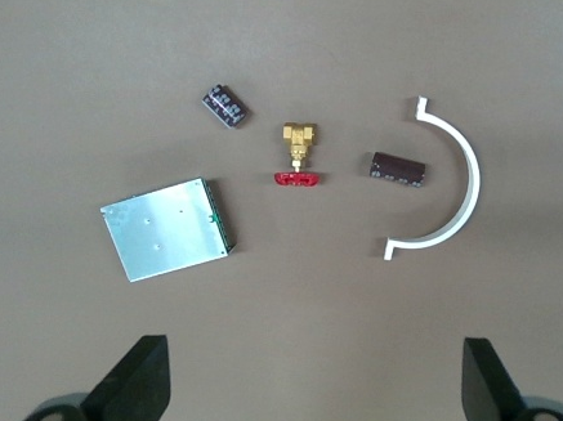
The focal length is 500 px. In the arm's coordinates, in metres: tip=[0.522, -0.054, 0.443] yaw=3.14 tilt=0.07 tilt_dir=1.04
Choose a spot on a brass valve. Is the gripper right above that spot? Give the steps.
Brass valve: at (298, 135)
Where the gripper would land: (351, 173)
Gap right in the image ≈ -0.060 m
Gap up in the image ≈ 0.048 m
Image right, in the arm's axes = (cos(yaw), sin(yaw)) = (cos(3.14), sin(3.14)) = (-1.000, 0.002)
Image up, in the arm's axes = (-sin(yaw), cos(yaw)) = (-0.002, -1.000)
Move = gap right × image right + gap up × image up = -0.060 × (-1.000, 0.002) + 0.048 × (-0.002, -1.000) = (0.060, -0.048) m
Goal = tip + move = (0.522, -0.054) + (0.060, -0.048) = (0.582, -0.102) m
Distance to move = √(0.060² + (-0.048)²) = 0.077 m
Lined up (within 0.02 m)? 0.077 ≥ 0.02, so no
